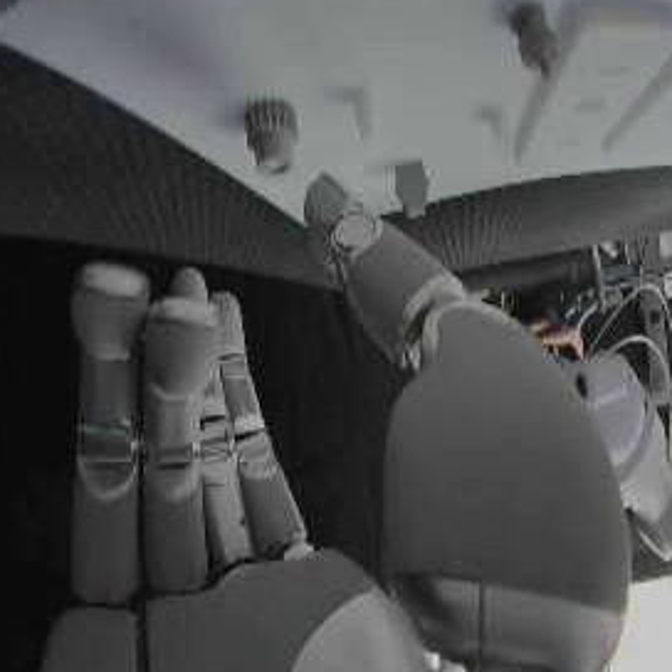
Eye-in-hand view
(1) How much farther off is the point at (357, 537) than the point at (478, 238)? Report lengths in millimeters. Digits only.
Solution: 805
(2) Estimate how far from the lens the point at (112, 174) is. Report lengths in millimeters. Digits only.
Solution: 140
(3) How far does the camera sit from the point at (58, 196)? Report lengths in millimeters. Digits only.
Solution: 134
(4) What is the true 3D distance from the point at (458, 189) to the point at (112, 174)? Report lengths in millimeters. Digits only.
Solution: 235
